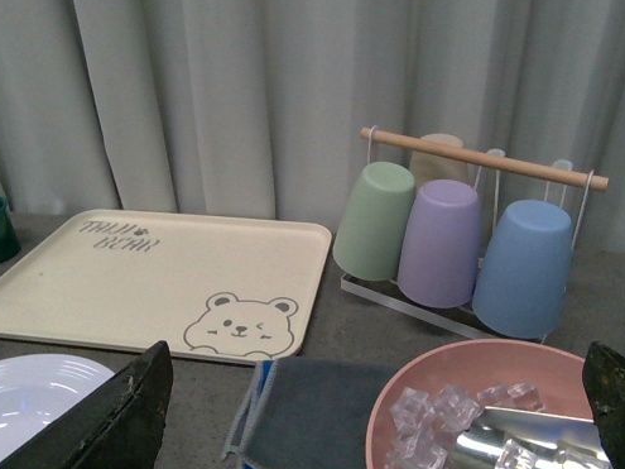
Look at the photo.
Determine whether the point at [590, 183] is located at a distance greater than 20 inches from the camera.
=> No.
Between the point at [620, 415] and the grey cloth at [307, 426], what's the distance? Use inches.
=> 13.9 inches.
What is the direct line distance between the pink ice bowl at [479, 364] and the point at [135, 376]? Use inches.
=> 13.2 inches.
Looking at this photo, what's the depth of the point at [135, 376]? Use inches.
=> 3.4 inches.
So how far is the point at [220, 91] from the point at [590, 183]? Use inches.
=> 16.5 inches.
Checking: how far is the pink ice bowl at [479, 364] from my camera right now? Use inches.
=> 14.7 inches.
Checking: how far is the point at [474, 183] from the point at [63, 42]? Use inches.
=> 20.6 inches.
The grey cloth at [307, 426]: less than 29 inches from camera?
=> Yes.
